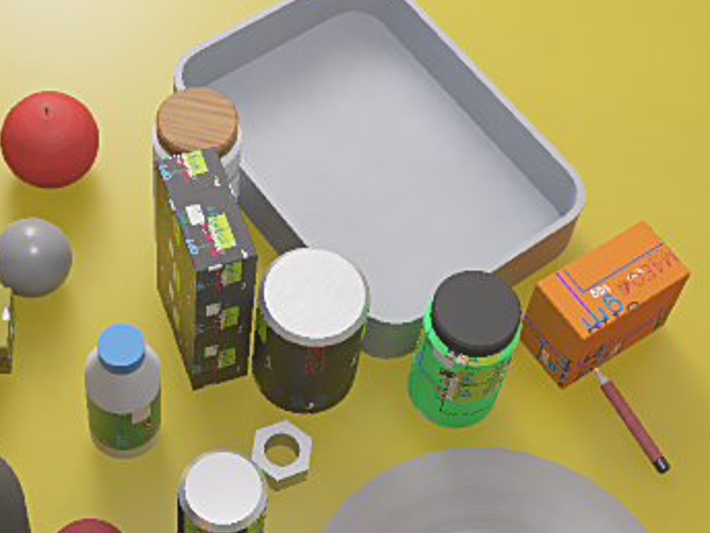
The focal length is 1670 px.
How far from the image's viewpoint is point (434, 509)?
1132mm

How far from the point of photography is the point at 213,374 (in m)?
1.159

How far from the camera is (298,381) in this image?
112.1cm

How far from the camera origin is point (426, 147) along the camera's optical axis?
128.9cm

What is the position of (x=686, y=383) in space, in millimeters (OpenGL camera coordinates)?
(238, -83, -1210)

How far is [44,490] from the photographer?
1.123 metres

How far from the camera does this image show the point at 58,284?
117.2cm

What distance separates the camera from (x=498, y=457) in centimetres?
114.9

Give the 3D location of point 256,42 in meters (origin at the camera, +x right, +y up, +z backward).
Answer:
(-0.077, 0.175, -1.299)

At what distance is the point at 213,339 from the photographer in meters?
1.113

